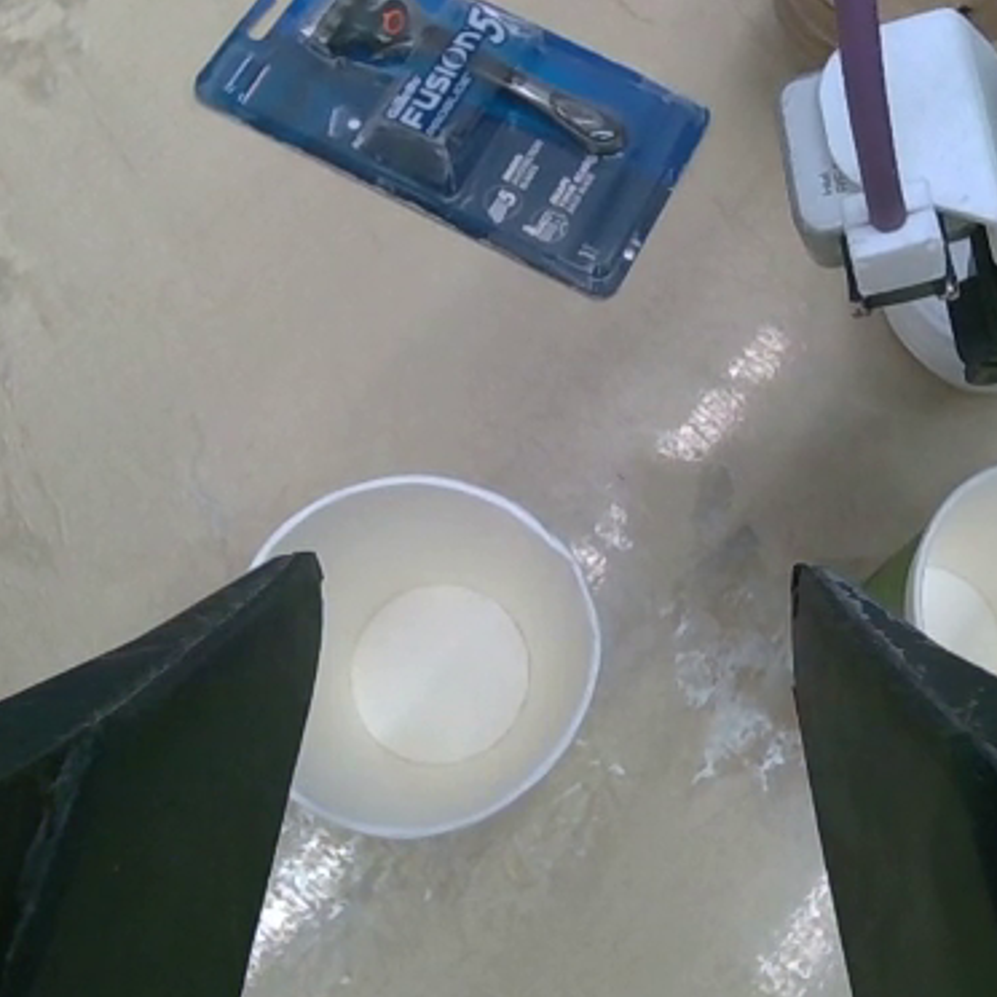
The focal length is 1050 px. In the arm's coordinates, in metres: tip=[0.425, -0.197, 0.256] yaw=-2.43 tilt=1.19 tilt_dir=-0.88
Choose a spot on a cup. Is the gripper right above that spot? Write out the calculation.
Cup: at (459, 660)
Going straight down, the gripper lands at: (547, 710)
Gap right in the image ≈ -0.031 m
Gap up in the image ≈ 0.015 m
Image right, in the arm's axes = (cos(yaw), sin(yaw)) = (cos(-2.43), sin(-2.43)) = (-0.757, -0.653)
Image up, in the arm's axes = (-sin(yaw), cos(yaw)) = (0.653, -0.757)
Move = gap right × image right + gap up × image up = -0.031 × (-0.757, -0.653) + 0.015 × (0.653, -0.757) = (0.033, 0.009) m
Goal = tip + move = (0.425, -0.197) + (0.033, 0.009) = (0.458, -0.188) m
Length of the move = √(0.033² + 0.009²) = 0.034 m
Lined up (within 0.02 m)? 0.034 ≥ 0.02, so no
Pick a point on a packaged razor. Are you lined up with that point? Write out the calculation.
Packaged razor: at (459, 108)
Going straight down, the gripper lands at: (547, 710)
Gap right in the image ≈ -0.040 m
Gap up in the image ≈ 0.228 m
Image right, in the arm's axes = (cos(yaw), sin(yaw)) = (cos(-2.43), sin(-2.43)) = (-0.757, -0.653)
Image up, in the arm's axes = (-sin(yaw), cos(yaw)) = (0.653, -0.757)
Move = gap right × image right + gap up × image up = -0.040 × (-0.757, -0.653) + 0.228 × (0.653, -0.757) = (0.179, -0.146) m
Goal = tip + move = (0.425, -0.197) + (0.179, -0.146) = (0.604, -0.343) m
Length of the move = √(0.179² + (-0.146)²) = 0.231 m
Lined up (within 0.02 m)? 0.231 ≥ 0.02, so no
